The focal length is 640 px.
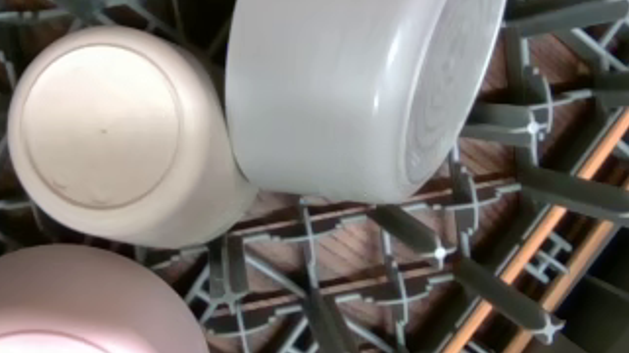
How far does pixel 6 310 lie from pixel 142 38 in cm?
10.3

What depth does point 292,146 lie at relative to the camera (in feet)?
0.610

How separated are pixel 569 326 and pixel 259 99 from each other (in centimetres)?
20.9

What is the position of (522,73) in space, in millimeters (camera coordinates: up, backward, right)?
(45, -296, 92)

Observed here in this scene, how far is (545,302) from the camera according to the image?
0.309 meters

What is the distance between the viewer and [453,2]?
0.578 feet

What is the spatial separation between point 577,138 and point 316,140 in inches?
7.21

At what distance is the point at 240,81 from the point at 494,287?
0.535 feet

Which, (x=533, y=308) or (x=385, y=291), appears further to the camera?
(x=385, y=291)

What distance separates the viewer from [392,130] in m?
0.177

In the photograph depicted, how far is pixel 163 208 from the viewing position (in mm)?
178

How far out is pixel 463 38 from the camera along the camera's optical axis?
0.640 ft

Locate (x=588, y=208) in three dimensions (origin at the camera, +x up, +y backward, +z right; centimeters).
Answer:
(-1.4, -26.9, 11.3)

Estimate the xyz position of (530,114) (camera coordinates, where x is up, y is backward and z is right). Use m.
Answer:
(0.023, -0.249, 0.081)

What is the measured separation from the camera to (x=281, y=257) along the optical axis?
0.298 meters

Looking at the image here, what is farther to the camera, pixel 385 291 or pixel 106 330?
pixel 385 291

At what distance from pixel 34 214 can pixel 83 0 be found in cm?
9.4

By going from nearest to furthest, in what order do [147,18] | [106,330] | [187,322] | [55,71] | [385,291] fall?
1. [55,71]
2. [106,330]
3. [187,322]
4. [147,18]
5. [385,291]

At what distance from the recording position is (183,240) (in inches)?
8.77

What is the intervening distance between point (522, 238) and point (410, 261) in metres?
0.053

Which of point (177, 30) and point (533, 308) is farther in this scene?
point (177, 30)

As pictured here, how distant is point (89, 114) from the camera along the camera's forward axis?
6.71 inches

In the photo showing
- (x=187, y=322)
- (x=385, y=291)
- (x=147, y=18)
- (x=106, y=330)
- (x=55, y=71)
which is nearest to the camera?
(x=55, y=71)
